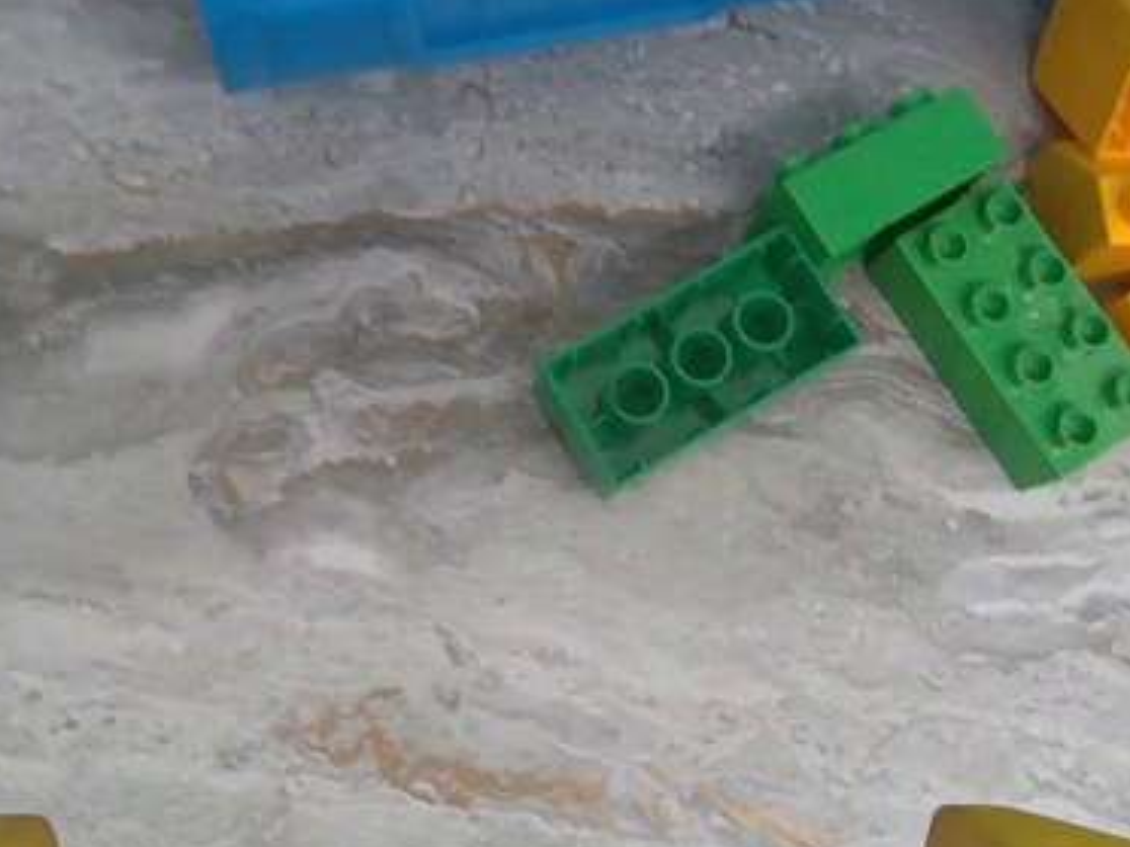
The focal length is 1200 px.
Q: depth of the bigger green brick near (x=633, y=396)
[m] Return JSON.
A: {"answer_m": 0.26}
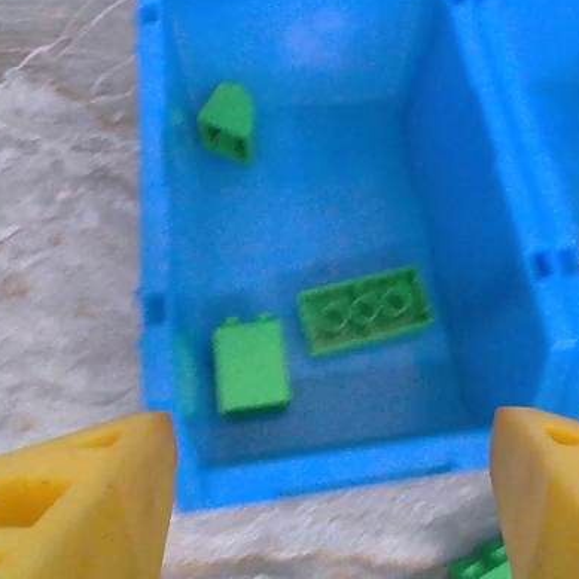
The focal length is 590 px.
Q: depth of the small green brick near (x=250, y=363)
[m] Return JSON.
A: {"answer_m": 0.27}
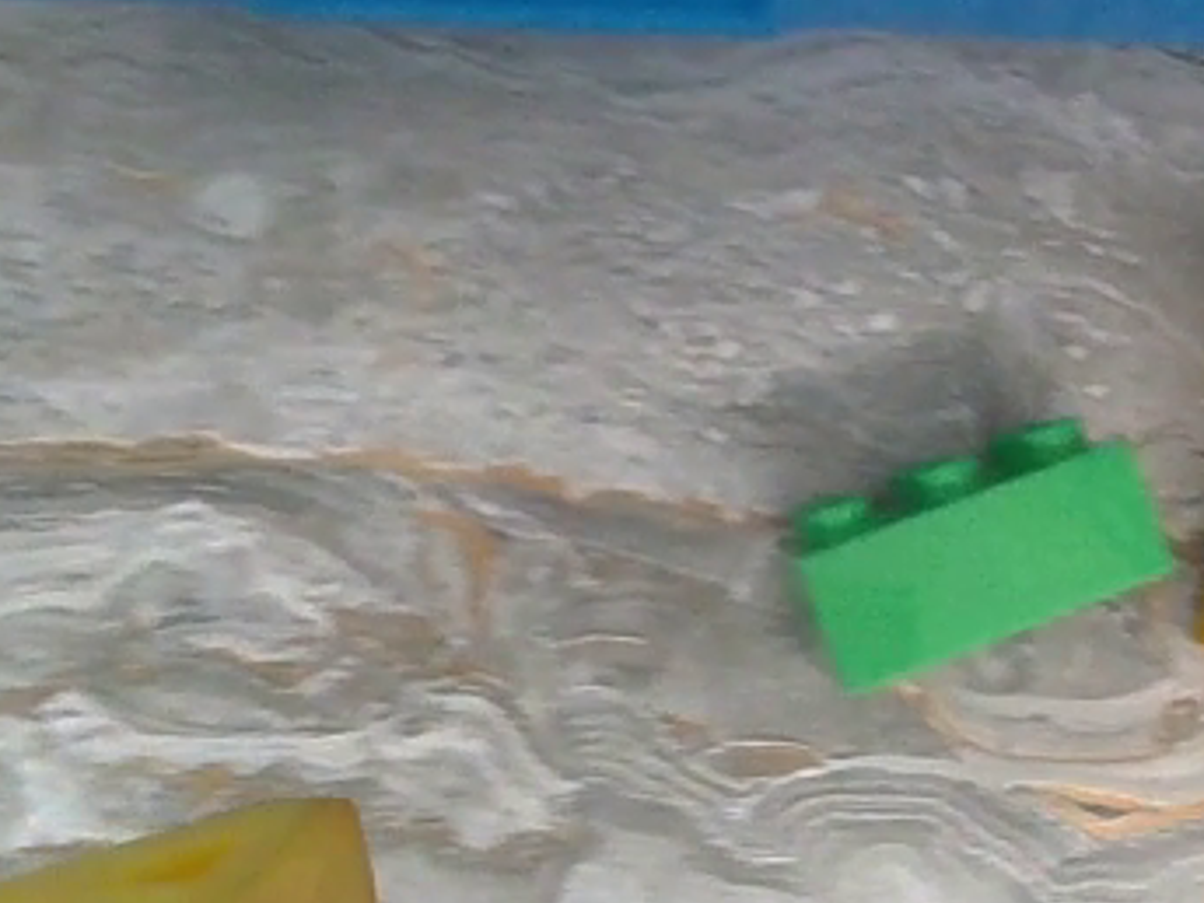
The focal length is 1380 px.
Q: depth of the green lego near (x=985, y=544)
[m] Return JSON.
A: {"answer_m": 0.18}
